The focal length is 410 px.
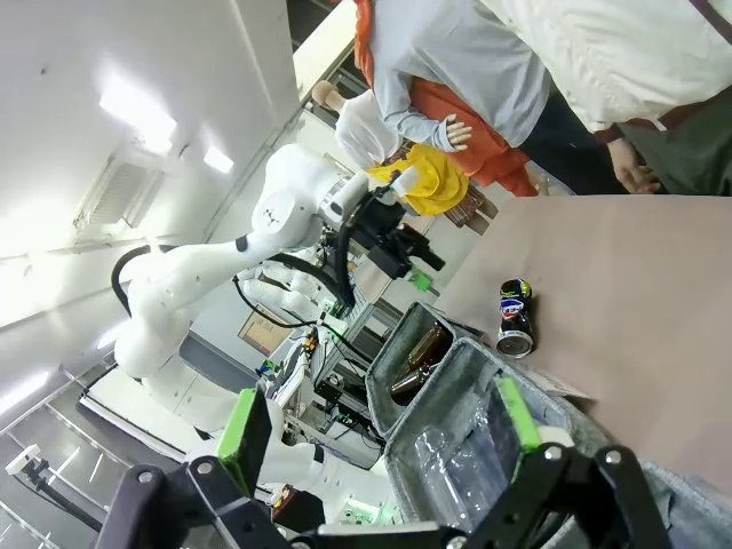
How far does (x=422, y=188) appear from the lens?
2.217 m

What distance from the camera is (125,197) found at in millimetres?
2643

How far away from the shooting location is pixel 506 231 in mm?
922

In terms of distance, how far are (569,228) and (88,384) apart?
410.4 centimetres

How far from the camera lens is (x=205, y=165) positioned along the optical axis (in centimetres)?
368.1

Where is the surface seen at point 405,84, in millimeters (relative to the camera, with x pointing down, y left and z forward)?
(-530, -103, 1027)

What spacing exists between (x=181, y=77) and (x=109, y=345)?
2906mm

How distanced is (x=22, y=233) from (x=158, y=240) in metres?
1.933

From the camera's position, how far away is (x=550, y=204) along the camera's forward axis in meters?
0.794

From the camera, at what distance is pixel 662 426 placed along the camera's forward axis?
0.313 m

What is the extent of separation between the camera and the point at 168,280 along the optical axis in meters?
0.633

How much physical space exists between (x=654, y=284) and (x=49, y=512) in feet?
11.471

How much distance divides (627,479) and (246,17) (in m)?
3.299

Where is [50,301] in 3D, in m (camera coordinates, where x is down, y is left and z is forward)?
(0.138, 2.271, 2.386)

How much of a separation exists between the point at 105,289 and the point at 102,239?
2.199ft

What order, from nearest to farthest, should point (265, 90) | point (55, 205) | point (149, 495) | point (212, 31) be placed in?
point (149, 495) → point (55, 205) → point (212, 31) → point (265, 90)

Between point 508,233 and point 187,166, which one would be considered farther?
point 187,166

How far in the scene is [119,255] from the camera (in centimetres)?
306.9

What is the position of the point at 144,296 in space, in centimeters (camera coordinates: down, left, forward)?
(2.4, 36.8, 62.4)

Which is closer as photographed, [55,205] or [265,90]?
[55,205]

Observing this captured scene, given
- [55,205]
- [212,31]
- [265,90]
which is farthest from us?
[265,90]

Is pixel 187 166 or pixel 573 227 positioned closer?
pixel 573 227

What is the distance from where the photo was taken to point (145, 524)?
0.247 feet
